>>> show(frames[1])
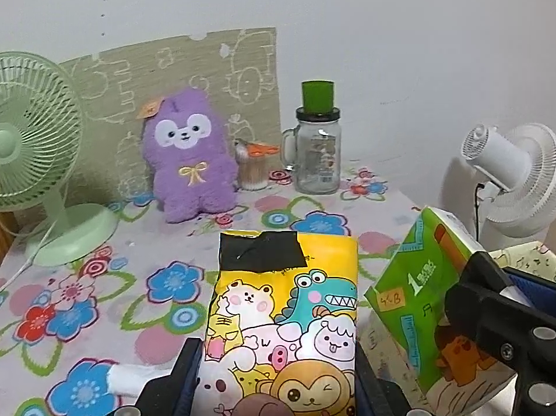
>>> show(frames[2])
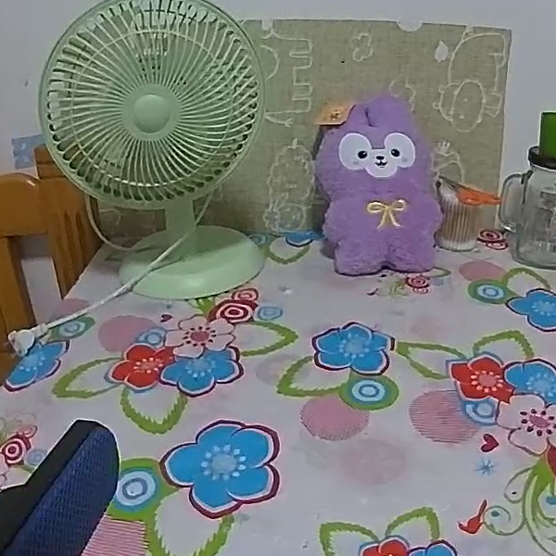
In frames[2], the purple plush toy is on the right.
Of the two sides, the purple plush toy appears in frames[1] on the left.
